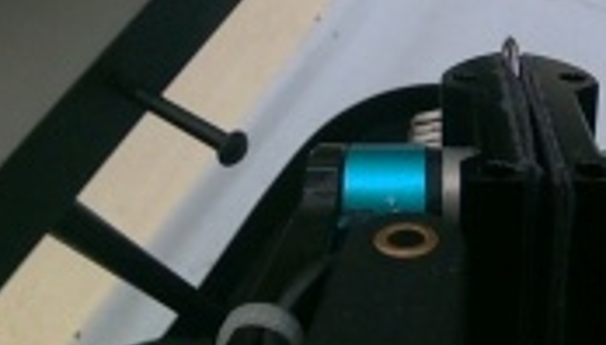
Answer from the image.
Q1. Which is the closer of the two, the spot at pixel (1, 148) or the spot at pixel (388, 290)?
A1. The spot at pixel (388, 290).

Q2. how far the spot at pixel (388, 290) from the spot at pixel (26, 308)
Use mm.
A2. 369 millimeters.

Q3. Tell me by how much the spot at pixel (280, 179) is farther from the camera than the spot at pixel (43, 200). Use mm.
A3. 157 millimeters.

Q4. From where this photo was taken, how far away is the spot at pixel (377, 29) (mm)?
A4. 411 millimeters.

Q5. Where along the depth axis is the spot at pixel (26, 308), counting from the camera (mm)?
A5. 405 millimeters.

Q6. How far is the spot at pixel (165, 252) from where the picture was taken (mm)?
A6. 395 millimeters.

